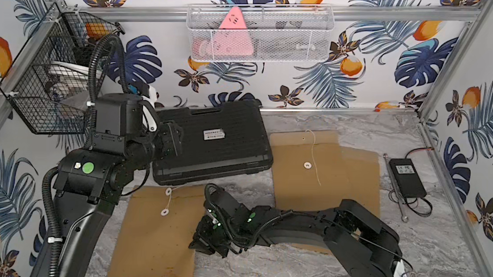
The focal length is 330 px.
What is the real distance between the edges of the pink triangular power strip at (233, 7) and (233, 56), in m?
0.129
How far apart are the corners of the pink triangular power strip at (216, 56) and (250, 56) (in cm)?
9.6
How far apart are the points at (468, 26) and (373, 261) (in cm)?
83.7
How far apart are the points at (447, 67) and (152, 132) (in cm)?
99.1
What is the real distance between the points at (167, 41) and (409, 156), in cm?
87.2
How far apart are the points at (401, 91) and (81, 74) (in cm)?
105.5
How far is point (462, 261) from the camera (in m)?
0.888
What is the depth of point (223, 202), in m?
0.733
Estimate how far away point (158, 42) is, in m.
1.068
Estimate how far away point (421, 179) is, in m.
1.029
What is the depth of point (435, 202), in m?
0.999
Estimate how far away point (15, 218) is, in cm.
79.6
